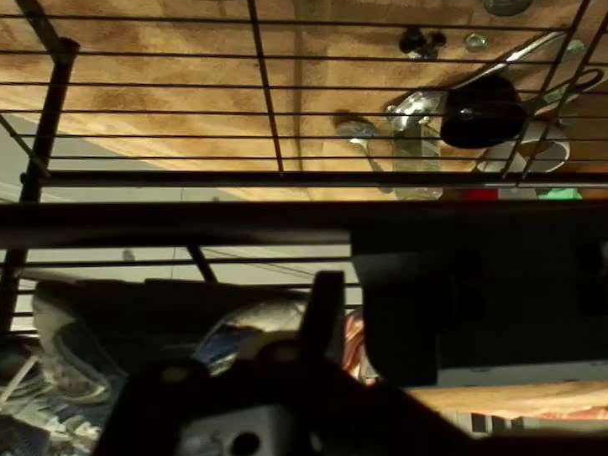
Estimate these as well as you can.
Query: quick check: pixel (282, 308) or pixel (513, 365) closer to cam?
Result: pixel (513, 365)
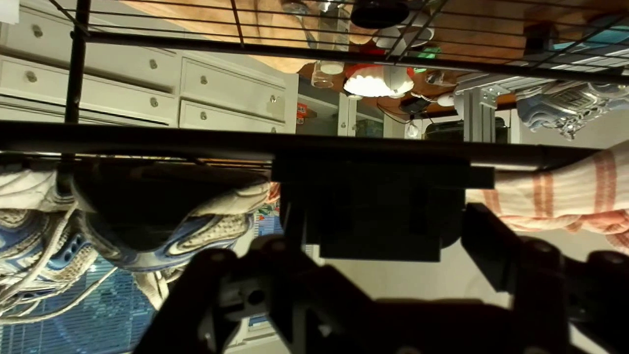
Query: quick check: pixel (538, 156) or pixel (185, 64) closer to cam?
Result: pixel (538, 156)
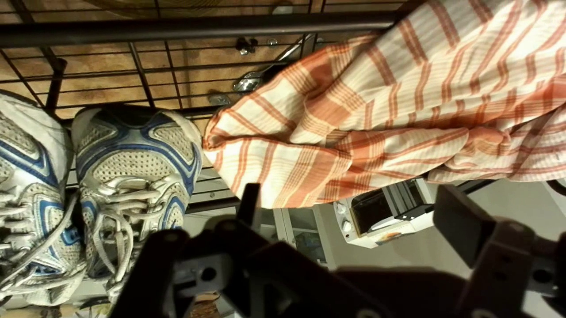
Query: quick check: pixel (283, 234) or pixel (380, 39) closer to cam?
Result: pixel (380, 39)
